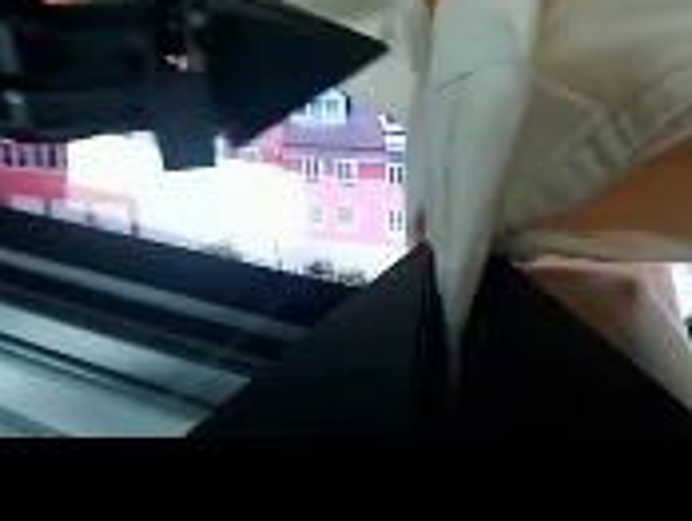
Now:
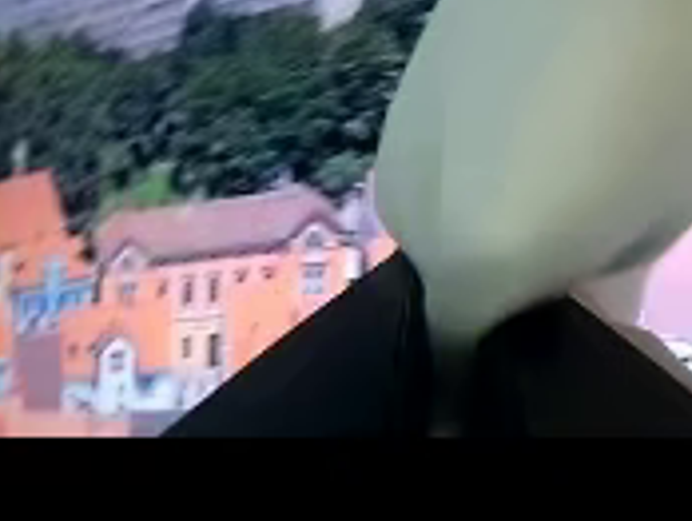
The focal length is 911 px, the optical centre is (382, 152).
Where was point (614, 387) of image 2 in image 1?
on the gripper
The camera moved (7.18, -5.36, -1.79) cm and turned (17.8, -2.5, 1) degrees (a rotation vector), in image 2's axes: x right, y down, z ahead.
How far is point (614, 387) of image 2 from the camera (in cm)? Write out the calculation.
Match in image 1: it moves with the camera, so can't triangulate
Estimated depth ≈ 11.3 cm
